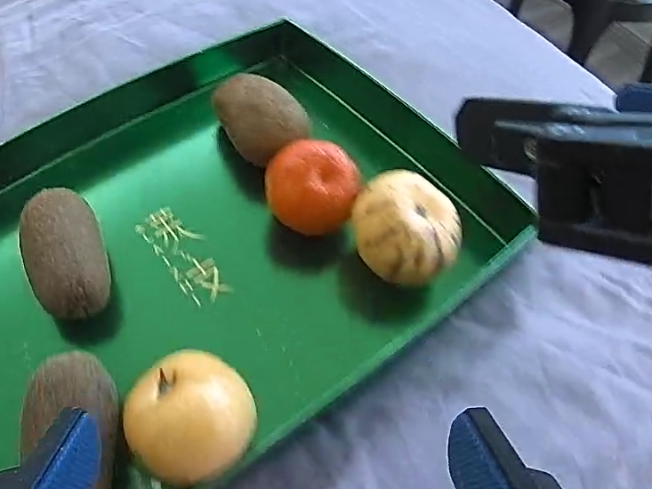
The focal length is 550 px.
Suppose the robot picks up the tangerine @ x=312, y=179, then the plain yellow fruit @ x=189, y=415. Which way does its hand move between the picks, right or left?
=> left
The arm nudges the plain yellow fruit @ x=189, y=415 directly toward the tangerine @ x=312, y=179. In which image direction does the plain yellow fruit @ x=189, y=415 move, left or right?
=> right
